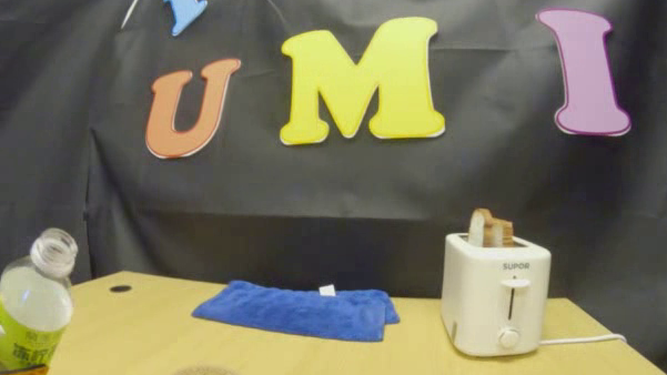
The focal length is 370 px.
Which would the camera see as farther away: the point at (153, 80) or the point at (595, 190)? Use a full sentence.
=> Depth comparison of the point at (153, 80) and the point at (595, 190): the farther is the point at (153, 80).
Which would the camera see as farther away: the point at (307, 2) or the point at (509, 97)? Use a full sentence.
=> Depth comparison of the point at (307, 2) and the point at (509, 97): the farther is the point at (307, 2).
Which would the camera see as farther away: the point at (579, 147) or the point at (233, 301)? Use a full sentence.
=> Depth comparison of the point at (579, 147) and the point at (233, 301): the farther is the point at (233, 301).
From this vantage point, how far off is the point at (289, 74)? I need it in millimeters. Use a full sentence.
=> In this image, the depth of the point at (289, 74) is roughly 804 millimeters.
